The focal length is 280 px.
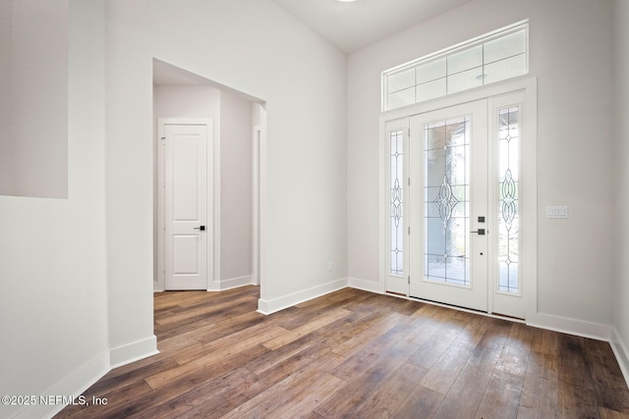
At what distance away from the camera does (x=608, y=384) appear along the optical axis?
6.37 feet

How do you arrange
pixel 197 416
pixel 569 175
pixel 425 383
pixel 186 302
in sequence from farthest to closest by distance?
pixel 186 302, pixel 569 175, pixel 425 383, pixel 197 416

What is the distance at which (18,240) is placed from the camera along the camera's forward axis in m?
1.48

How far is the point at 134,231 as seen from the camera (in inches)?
89.9

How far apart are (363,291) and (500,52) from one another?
3.51 m

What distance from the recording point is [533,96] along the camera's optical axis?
2.91 metres

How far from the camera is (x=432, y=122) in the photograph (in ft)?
12.0

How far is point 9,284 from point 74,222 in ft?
1.74

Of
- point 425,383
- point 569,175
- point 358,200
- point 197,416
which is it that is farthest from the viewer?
point 358,200

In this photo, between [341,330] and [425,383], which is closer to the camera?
[425,383]

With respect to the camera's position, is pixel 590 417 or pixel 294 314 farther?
pixel 294 314

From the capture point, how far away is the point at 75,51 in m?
1.89

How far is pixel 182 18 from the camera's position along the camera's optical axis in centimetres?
253

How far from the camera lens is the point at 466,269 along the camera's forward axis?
11.1 ft

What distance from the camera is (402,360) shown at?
2.26m

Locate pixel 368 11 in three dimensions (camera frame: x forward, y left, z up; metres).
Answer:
(3.51, -0.67, 2.50)

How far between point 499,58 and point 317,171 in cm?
254

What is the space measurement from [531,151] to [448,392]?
99.0 inches

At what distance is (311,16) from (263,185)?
233 centimetres

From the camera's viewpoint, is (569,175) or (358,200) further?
(358,200)

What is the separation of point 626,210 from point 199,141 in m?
4.92

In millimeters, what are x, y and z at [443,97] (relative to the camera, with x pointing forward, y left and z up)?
(3529, -1634, 1417)

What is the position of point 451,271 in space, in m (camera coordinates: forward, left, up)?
(3.50, -1.72, -0.78)
